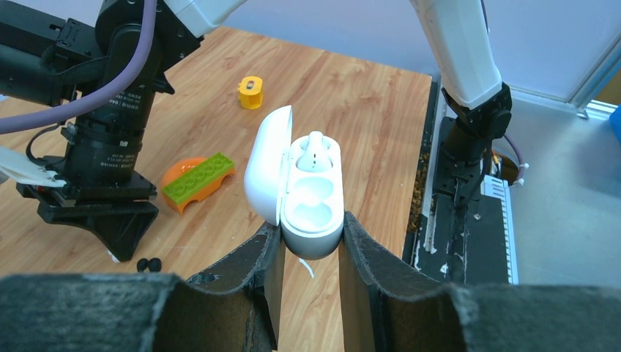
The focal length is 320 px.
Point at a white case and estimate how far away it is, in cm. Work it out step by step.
Pixel: (294, 197)
Edge pixels: (288, 105), (298, 255)
Size in the image = √((298 − 288)² + (255 − 105)²) = 150 px
True size ≈ 6.2 cm
Distance from the camera = focal length × true size / size in the image = 320 × 6.2 / 150 = 13.2 cm
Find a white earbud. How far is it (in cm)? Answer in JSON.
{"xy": [313, 163], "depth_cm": 13.4}
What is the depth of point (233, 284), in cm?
6.8
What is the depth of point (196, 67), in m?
0.666
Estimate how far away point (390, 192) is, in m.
0.478
